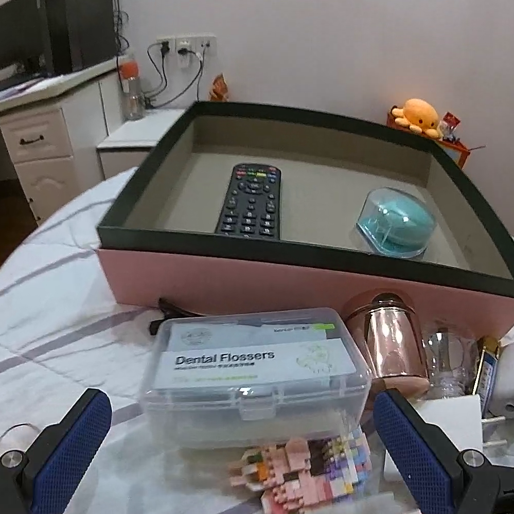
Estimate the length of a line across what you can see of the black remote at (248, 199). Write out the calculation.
True span ≈ 4.3 cm
Opposite edges: (224, 198), (280, 202)
Apparent span = sqrt((280 - 224)^2 + (202 - 198)^2) = 56 px
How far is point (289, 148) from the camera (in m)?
0.33
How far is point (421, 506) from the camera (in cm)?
6.3
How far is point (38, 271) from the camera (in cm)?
20.5
